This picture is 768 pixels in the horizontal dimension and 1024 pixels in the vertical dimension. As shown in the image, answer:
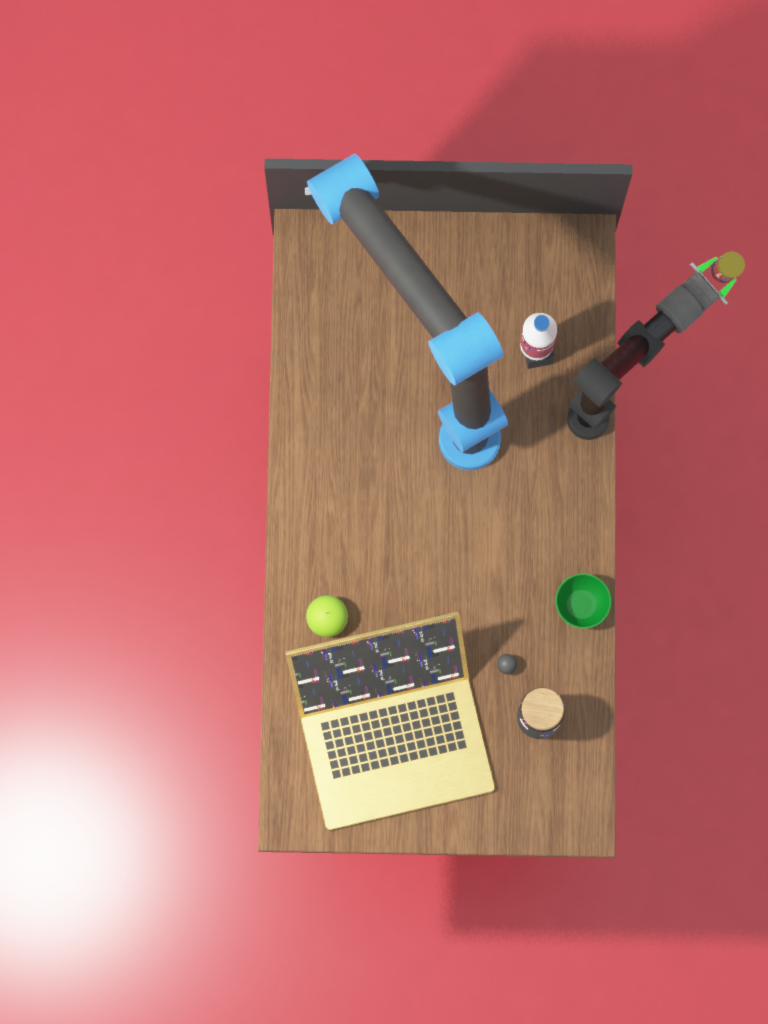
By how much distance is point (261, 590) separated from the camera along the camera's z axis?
6227 mm

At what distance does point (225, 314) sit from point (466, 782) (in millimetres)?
1575

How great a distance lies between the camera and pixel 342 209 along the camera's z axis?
497.5 cm

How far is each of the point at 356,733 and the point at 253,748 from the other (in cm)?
94.0

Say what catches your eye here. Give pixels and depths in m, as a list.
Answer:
- bowl [583,601]: 5.313 m
- ball [506,663]: 5.252 m

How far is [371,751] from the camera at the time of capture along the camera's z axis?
524.5 cm

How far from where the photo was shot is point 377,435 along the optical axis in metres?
5.381

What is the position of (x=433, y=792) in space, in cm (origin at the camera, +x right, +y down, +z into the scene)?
(9.5, 53.6, 523.1)

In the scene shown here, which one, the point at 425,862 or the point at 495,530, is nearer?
the point at 495,530

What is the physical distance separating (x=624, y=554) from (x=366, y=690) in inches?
46.92

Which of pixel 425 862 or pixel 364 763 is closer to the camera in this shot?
pixel 364 763

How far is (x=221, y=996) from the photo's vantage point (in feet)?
19.843

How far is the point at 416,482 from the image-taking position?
17.593ft

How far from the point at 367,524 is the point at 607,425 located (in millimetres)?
508

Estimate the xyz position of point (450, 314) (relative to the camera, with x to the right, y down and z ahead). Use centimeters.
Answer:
(11.8, -34.9, 483.5)

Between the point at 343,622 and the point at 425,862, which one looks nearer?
the point at 343,622

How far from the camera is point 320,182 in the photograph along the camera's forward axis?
497.7cm

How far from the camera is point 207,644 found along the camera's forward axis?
244.17 inches
